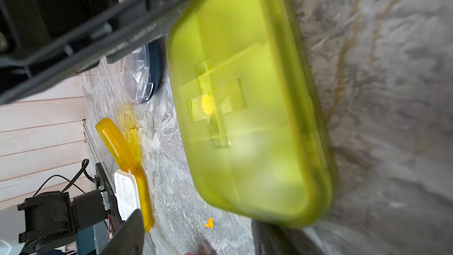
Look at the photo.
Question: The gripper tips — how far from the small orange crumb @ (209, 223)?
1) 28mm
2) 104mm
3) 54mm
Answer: 3

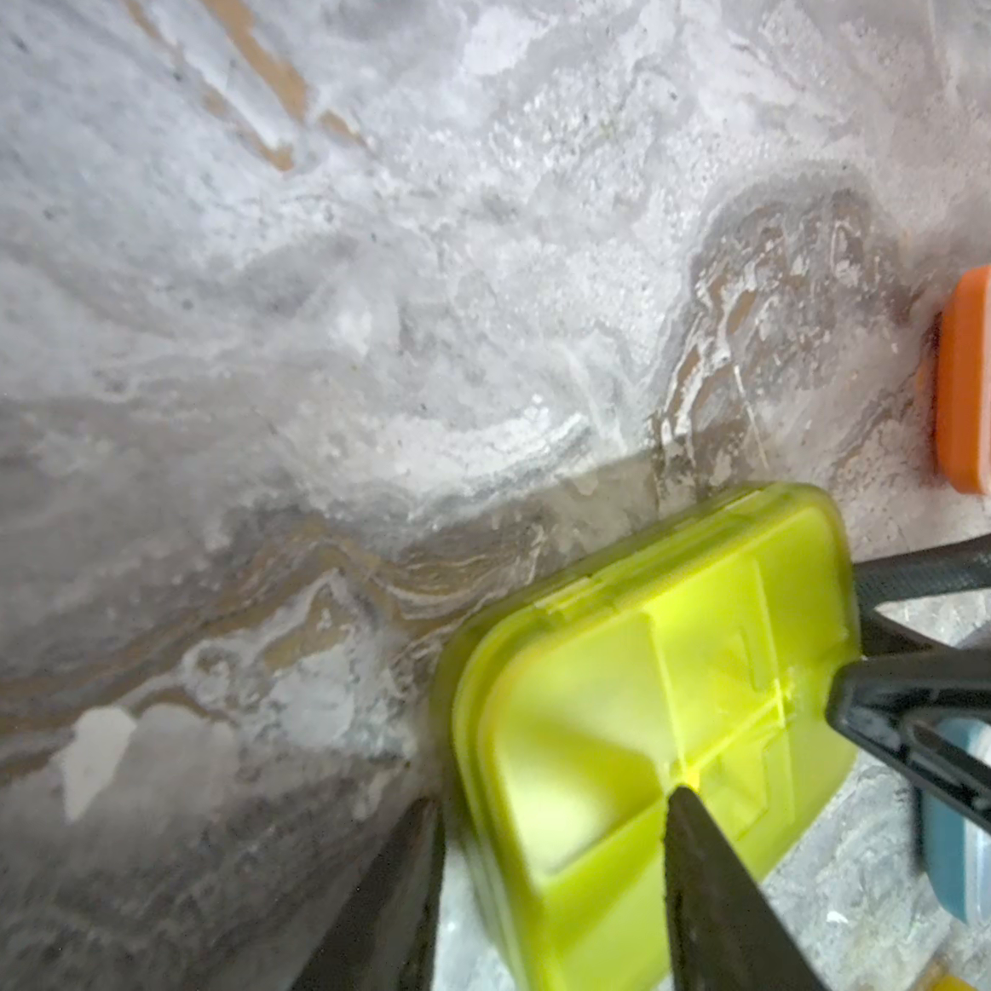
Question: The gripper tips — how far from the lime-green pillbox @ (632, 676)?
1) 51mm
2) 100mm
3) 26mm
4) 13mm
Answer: 3

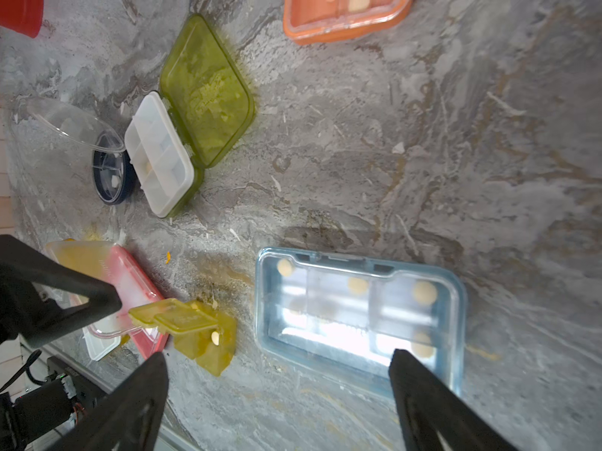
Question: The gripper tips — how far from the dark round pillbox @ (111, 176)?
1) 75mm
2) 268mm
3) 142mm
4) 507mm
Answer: 2

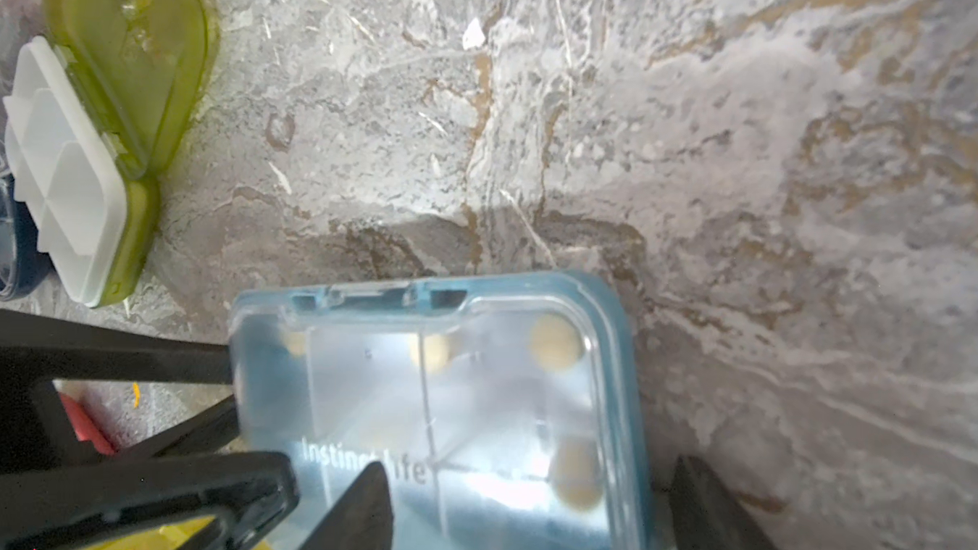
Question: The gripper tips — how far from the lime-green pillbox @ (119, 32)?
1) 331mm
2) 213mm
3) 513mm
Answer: 2

